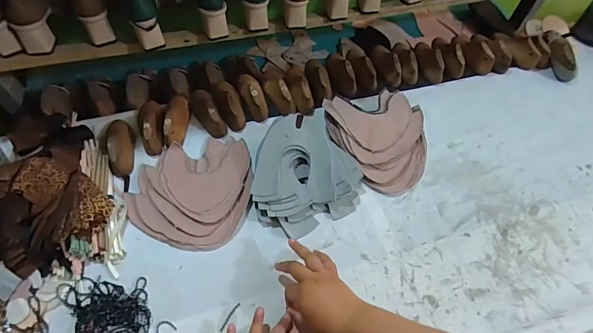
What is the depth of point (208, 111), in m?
0.742
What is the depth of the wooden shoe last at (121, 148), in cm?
71.3
